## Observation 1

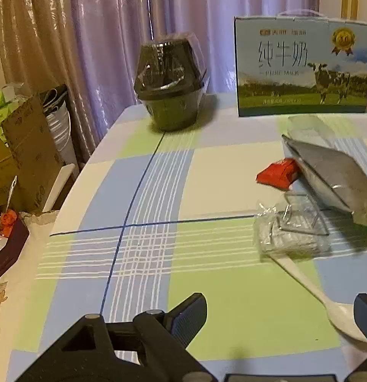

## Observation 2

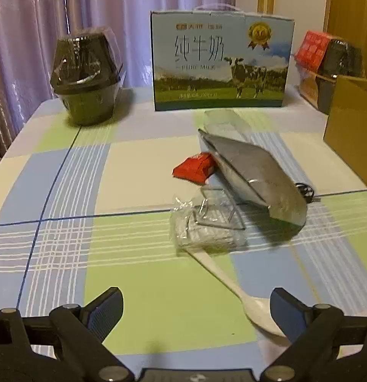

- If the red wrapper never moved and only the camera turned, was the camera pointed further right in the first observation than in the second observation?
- No.
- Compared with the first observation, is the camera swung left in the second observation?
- No.
